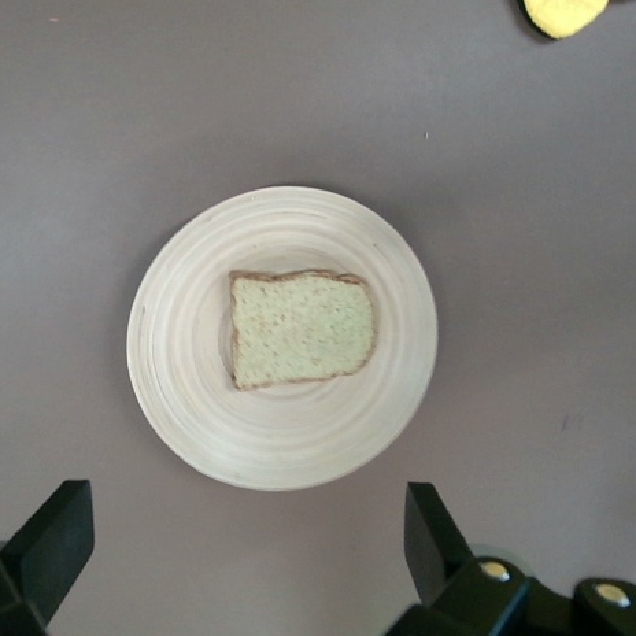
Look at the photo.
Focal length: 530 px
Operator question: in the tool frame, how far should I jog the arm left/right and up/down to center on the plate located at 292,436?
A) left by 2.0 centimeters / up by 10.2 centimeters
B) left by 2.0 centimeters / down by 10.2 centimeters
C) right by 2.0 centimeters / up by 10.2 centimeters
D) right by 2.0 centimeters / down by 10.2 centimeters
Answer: D)
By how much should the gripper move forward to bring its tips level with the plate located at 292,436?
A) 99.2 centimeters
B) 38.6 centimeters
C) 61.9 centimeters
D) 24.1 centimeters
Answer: B)
